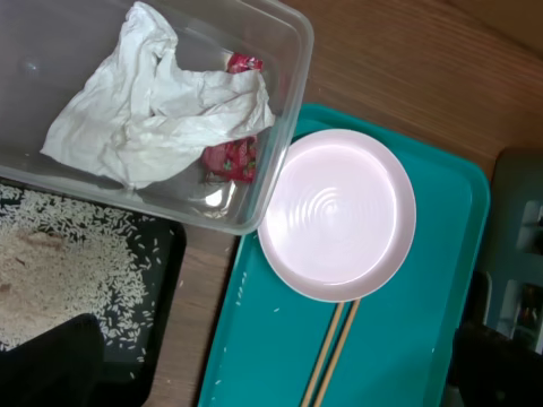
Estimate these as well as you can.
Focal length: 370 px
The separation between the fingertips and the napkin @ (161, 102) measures 29 cm.
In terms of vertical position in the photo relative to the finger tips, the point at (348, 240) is further up.
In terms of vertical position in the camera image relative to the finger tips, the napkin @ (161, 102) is further up.
